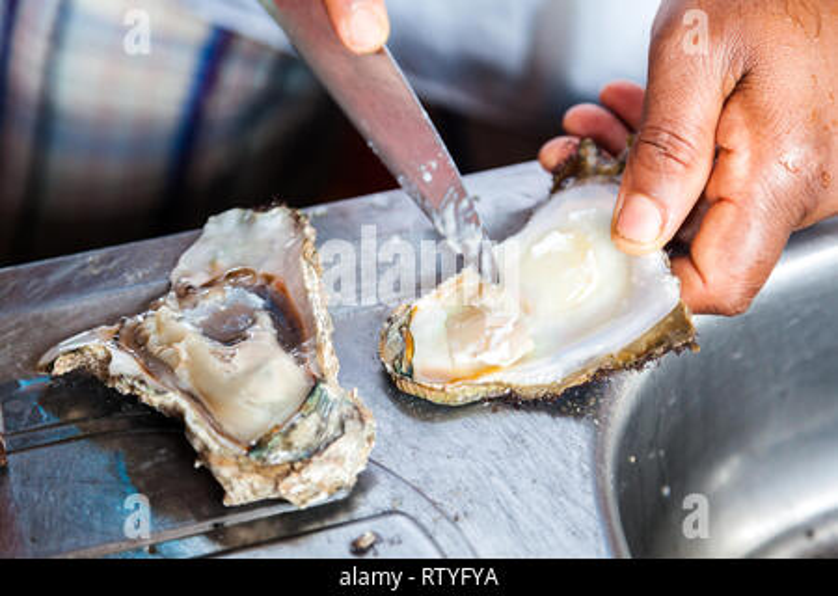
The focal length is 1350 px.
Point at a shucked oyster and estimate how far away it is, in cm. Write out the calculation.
Pixel: (243, 360)
Edge pixels: (175, 267), (332, 494)
Apparent size = √((332 - 175)² + (494 - 267)²) = 276 px
Physical size ≈ 8.5 cm
Distance = focal length · physical size / apparent size = 1350 · 8.5 / 276 = 41.6 cm
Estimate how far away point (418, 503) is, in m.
0.400
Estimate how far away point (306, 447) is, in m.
0.389
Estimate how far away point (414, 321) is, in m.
0.432
